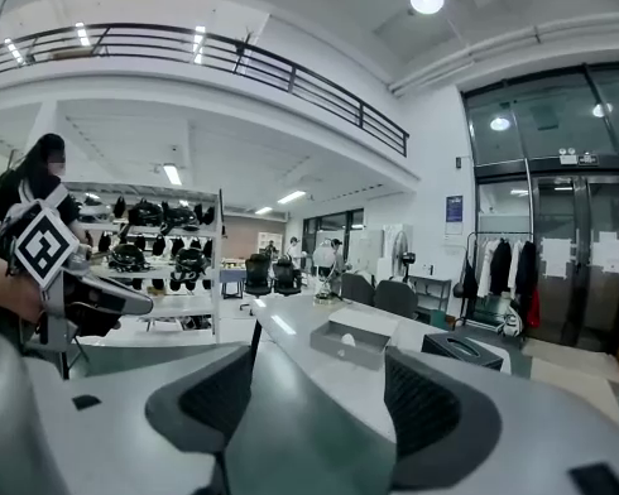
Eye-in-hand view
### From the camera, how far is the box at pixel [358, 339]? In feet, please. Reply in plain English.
The camera sees the box at pixel [358, 339] at a depth of 2.0 feet.

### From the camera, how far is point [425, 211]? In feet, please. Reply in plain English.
The camera sees point [425, 211] at a depth of 10.2 feet.

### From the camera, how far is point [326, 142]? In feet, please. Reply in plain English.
The camera sees point [326, 142] at a depth of 7.2 feet.

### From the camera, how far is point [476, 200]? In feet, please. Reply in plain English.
The camera sees point [476, 200] at a depth of 8.2 feet.

